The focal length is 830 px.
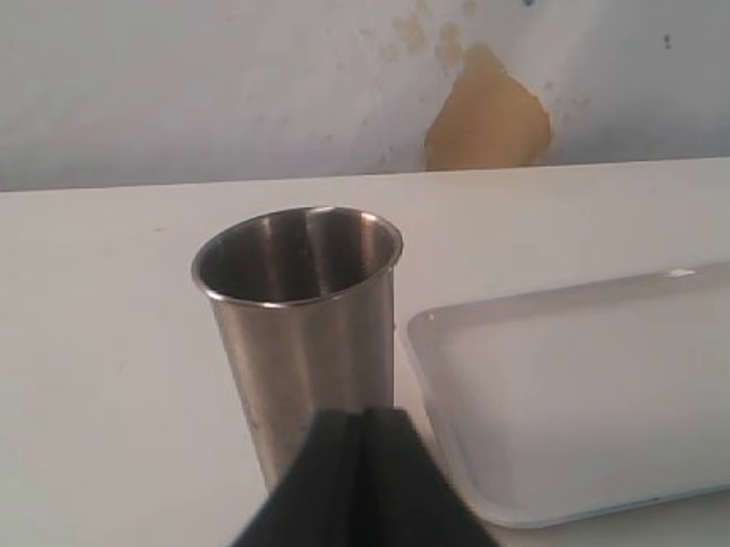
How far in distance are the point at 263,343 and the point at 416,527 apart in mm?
234

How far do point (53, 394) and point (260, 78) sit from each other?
345 millimetres

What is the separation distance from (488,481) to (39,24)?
522mm

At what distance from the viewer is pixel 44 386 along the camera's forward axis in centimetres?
46.3

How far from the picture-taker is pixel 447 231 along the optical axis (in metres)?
0.602

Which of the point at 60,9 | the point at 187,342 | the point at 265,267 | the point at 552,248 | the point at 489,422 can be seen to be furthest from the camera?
the point at 60,9

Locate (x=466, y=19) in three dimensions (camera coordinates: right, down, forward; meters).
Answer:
(0.082, -0.207, 0.675)

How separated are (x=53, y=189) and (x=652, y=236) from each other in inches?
20.10

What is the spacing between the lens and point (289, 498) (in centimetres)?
9.0

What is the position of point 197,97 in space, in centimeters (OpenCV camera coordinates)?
(-14.3, -15.1, 70.7)

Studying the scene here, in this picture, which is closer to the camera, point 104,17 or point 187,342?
point 187,342

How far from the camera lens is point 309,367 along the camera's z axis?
0.318 metres

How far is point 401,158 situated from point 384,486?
65.7 centimetres

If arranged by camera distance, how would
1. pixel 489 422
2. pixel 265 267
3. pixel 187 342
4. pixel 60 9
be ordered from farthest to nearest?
pixel 60 9 > pixel 187 342 > pixel 489 422 > pixel 265 267

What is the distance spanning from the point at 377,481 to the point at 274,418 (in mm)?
247

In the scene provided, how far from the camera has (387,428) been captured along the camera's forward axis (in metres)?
0.110

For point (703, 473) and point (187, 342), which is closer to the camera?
point (703, 473)

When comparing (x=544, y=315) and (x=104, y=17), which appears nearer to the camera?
(x=544, y=315)

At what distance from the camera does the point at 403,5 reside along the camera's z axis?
0.671 metres

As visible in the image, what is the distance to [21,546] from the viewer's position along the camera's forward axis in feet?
1.193

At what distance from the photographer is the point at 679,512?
360 millimetres

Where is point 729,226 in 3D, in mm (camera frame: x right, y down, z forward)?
(249, -32, 581)

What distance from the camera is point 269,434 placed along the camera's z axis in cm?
34.5
